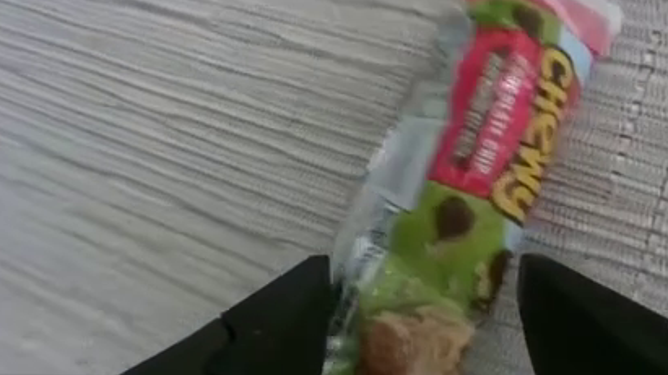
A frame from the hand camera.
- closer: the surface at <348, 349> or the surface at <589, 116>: the surface at <348, 349>
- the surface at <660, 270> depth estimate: 10.5 centimetres
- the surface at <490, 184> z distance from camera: 9.2 centimetres
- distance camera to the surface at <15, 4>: 17.1 centimetres
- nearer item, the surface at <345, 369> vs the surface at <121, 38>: the surface at <345, 369>
